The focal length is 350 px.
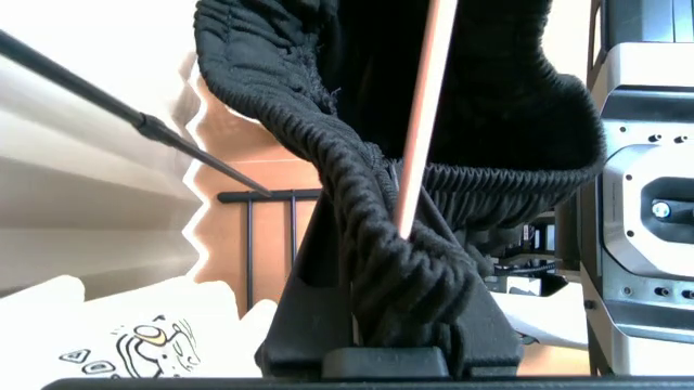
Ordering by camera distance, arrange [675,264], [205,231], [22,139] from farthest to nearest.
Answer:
[205,231] → [22,139] → [675,264]

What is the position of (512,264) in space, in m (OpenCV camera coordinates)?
(0.493, 0.204, 1.022)

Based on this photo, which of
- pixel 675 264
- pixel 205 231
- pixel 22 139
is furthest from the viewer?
pixel 205 231

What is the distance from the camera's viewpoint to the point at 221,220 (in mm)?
1333

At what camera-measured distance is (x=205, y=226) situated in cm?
133.6

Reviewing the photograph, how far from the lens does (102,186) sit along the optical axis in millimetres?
843

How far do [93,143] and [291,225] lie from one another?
26.75 inches

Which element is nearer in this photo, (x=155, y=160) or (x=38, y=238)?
(x=38, y=238)

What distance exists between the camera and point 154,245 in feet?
3.524

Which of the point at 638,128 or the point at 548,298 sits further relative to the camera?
the point at 548,298

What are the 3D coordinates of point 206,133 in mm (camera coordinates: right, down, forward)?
(-539, -242, 1368)

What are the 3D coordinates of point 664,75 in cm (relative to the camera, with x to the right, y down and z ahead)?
(34.2, -12.8, 37.0)

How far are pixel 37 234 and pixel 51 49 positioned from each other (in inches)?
13.98

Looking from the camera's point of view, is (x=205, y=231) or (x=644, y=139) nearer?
(x=644, y=139)

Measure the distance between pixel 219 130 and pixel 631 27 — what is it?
1.288 m

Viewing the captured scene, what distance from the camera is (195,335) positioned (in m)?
0.653

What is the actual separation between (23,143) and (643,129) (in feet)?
3.137

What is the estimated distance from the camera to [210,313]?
0.760m

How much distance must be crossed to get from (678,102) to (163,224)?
1235 mm

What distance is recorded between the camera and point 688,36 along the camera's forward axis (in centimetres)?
38.0

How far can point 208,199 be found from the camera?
135.2 cm

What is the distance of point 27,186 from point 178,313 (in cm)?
36.7

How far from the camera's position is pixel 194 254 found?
4.300 ft
